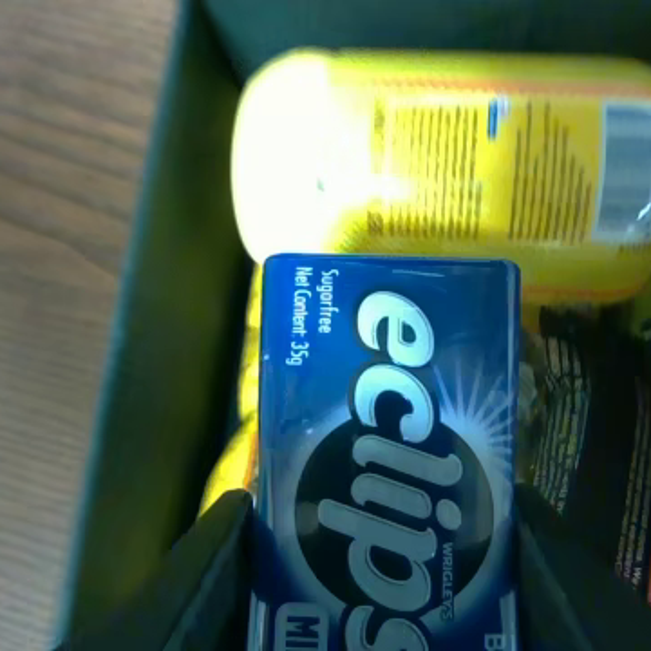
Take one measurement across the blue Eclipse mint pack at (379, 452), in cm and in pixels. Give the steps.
Real span ~ 3.3 cm
Opposite edges: (261, 452), (512, 452)
Span in pixels = 512 - 261 = 251 px
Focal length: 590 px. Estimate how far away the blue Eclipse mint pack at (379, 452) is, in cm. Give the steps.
Depth = focal length * real span / span in pixels = 590 * 3.3 / 251 = 7.8 cm
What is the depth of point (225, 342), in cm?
16.2
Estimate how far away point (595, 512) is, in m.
0.117
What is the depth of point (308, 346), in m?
0.079
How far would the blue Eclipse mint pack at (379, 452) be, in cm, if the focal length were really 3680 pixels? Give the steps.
Depth = focal length * real span / span in pixels = 3680 * 3.3 / 251 = 48.4 cm
